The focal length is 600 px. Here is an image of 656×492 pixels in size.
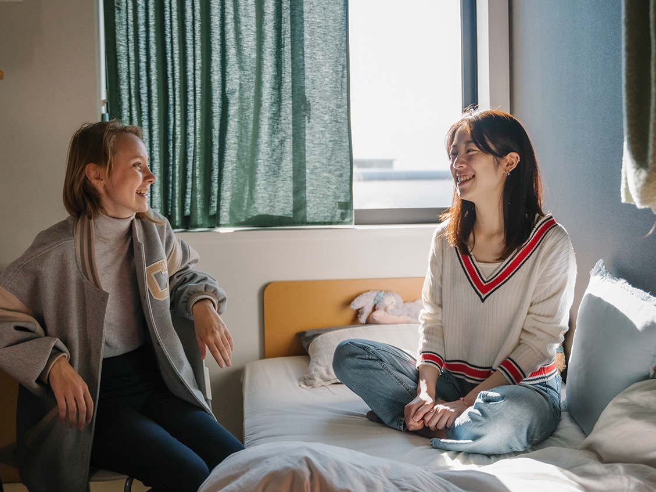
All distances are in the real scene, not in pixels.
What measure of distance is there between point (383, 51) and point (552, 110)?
0.81 meters

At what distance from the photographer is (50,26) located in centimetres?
233

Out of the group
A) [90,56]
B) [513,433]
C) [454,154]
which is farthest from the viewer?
[90,56]

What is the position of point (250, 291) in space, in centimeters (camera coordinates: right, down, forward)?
(-33, 19, 253)

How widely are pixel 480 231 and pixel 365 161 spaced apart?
1.02m

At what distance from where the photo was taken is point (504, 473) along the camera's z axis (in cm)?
123

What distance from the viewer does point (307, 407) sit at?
1.92 meters

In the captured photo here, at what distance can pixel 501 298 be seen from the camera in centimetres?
173

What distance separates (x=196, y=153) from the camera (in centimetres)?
254

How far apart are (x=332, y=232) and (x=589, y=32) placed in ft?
3.88

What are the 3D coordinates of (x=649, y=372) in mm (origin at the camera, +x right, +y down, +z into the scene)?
(757, 297, 1466)

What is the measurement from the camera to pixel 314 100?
2.62 meters

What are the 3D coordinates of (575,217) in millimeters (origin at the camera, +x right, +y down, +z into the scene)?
(881, -102, 2203)

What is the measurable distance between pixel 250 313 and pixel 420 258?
0.77 m

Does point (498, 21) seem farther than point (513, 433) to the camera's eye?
Yes

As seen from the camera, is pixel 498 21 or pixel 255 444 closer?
pixel 255 444

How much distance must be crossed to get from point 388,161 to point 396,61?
1.49 ft

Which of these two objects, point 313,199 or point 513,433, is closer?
point 513,433

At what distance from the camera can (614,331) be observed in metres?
1.58

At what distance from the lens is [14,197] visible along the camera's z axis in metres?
2.34

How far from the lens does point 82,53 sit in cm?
236

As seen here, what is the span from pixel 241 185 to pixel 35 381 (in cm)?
140

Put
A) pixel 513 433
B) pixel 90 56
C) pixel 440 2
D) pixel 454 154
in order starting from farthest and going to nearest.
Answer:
1. pixel 440 2
2. pixel 90 56
3. pixel 454 154
4. pixel 513 433
